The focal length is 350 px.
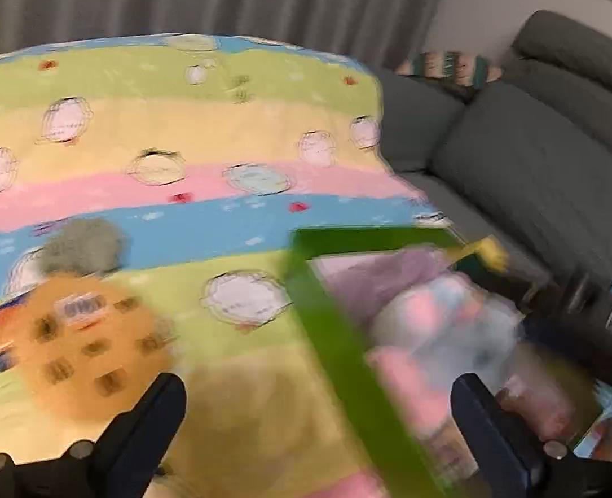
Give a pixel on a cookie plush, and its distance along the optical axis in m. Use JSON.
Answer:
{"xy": [84, 340], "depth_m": 0.204}

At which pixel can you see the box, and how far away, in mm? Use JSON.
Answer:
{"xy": [354, 374], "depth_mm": 213}

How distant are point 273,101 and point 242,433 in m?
0.538

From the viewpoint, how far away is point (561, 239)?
1.905ft

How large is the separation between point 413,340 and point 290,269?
0.139 m

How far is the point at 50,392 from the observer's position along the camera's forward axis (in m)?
0.161

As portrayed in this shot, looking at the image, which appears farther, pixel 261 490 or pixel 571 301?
pixel 261 490

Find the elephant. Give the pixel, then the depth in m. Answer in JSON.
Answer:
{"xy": [440, 319], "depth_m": 0.203}

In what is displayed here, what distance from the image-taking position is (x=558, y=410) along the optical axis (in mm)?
213

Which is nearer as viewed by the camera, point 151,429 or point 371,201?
point 151,429

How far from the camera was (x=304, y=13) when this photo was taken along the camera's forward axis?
948 millimetres

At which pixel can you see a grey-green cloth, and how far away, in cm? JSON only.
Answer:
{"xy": [80, 245], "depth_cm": 27.8}

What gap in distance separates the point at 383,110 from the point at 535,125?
385mm

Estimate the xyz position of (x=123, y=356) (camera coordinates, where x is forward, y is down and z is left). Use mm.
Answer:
(210, 72, 128)

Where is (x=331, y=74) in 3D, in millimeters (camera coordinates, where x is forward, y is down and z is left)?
(632, -352, -47)

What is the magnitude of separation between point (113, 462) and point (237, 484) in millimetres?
155

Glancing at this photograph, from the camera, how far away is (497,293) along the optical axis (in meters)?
0.157

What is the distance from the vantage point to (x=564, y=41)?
0.663 metres

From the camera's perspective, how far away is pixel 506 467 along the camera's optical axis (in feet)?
0.206

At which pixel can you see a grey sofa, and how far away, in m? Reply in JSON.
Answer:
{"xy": [574, 137], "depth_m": 0.621}

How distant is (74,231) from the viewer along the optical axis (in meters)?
0.289

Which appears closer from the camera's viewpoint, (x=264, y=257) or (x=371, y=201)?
(x=264, y=257)

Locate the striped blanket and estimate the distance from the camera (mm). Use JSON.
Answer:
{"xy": [151, 149], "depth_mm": 499}
